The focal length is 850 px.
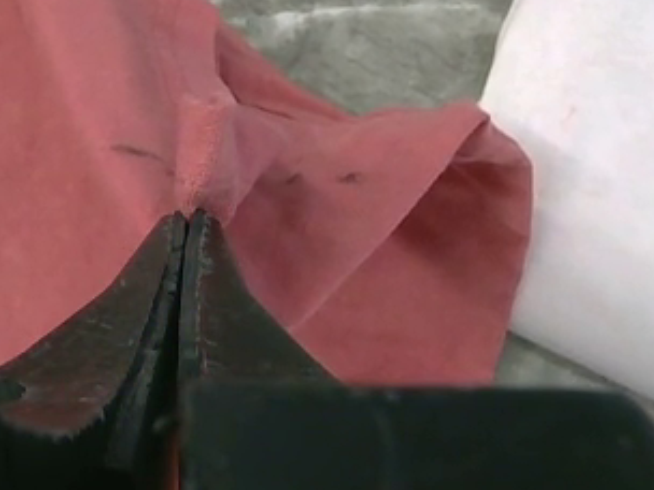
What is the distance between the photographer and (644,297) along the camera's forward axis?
308 millimetres

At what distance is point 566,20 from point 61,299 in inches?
8.49

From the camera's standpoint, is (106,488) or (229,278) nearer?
(106,488)

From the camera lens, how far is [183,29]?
11.72 inches

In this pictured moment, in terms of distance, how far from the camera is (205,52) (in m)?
0.298

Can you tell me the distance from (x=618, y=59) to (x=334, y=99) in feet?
0.343

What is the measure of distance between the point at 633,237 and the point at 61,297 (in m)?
0.208

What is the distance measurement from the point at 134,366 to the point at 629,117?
0.267 m

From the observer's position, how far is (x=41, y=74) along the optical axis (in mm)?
326

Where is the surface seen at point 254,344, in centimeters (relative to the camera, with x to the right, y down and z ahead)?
(-0.8, 1.0, 9.1)

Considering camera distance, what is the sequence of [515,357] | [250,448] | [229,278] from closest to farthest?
[250,448]
[229,278]
[515,357]

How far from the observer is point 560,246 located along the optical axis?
30.9cm

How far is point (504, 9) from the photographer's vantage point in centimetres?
34.6

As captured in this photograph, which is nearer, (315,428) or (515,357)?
(315,428)

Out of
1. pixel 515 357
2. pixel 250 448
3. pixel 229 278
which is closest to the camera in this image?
pixel 250 448

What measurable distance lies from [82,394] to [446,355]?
25.1cm

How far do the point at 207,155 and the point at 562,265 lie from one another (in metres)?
0.191

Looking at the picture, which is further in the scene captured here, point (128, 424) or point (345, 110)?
point (345, 110)

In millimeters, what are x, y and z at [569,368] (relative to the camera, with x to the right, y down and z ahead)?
(88, 44, 333)

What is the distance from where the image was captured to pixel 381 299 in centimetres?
31.7

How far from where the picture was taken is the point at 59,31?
264 millimetres

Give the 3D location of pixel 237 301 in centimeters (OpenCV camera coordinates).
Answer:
(-1.1, 0.7, 10.4)

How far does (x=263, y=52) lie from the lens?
33.6cm
